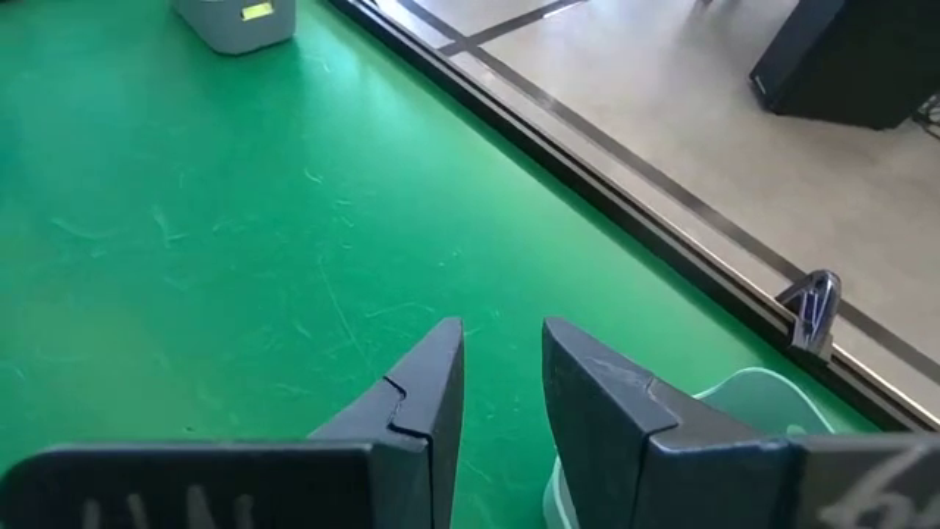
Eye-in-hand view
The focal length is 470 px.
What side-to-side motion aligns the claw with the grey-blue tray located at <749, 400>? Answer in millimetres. Right 159 millimeters.
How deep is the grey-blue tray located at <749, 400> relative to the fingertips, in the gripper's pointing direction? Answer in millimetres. Around 136 millimeters.
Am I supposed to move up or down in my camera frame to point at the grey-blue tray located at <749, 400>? Down.
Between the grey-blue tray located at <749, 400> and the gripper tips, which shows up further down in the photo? The grey-blue tray located at <749, 400>.
